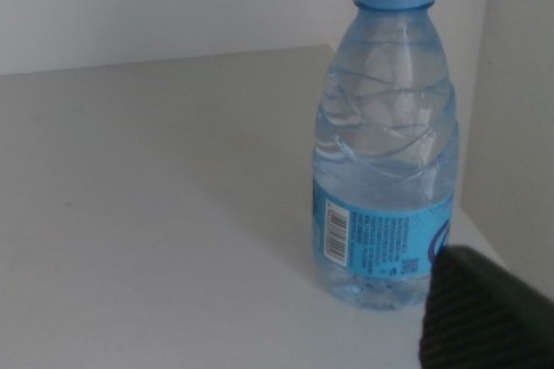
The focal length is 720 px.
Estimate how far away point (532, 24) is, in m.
0.589
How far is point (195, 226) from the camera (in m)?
0.420
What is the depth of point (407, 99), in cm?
31.0
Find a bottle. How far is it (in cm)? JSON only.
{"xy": [387, 133], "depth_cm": 31.5}
